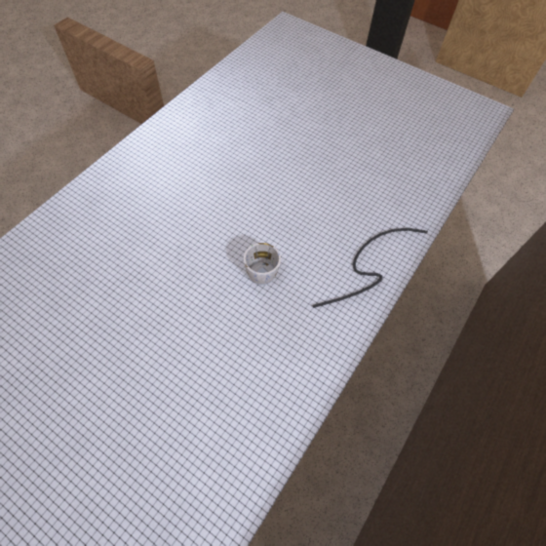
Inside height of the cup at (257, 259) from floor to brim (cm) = 5.5 cm
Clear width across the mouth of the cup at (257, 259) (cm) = 6.4 cm
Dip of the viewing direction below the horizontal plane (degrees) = 60 deg
